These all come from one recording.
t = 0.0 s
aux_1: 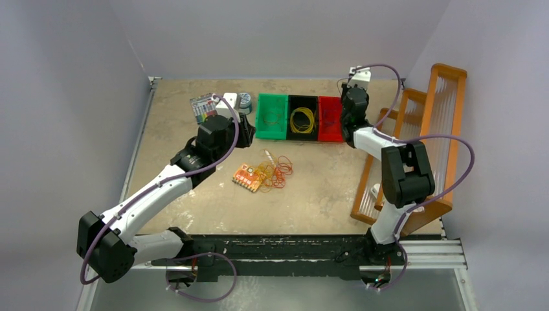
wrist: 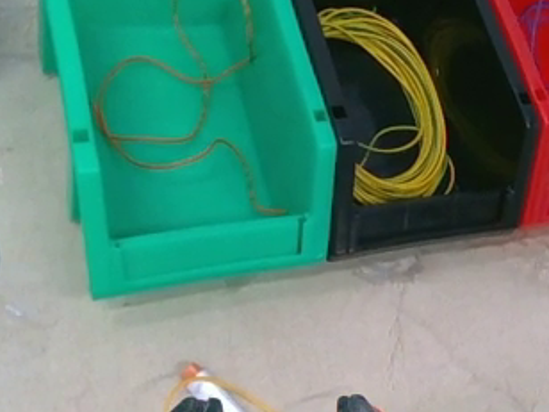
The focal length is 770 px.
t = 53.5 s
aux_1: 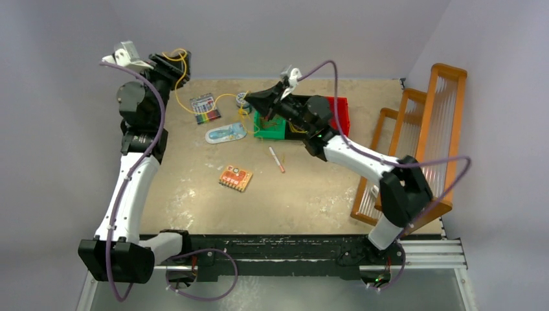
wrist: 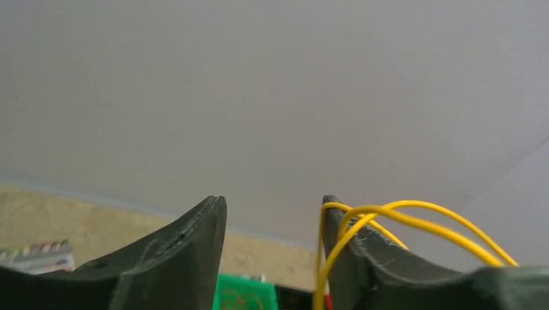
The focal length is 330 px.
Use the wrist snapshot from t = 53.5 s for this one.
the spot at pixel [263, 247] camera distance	764 millimeters
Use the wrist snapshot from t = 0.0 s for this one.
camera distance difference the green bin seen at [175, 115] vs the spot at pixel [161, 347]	58 millimeters
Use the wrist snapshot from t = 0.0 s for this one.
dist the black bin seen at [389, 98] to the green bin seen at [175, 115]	136 millimeters
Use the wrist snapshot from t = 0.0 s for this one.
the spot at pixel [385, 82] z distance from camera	492 millimeters
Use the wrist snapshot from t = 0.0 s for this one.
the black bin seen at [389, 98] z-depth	487 millimeters
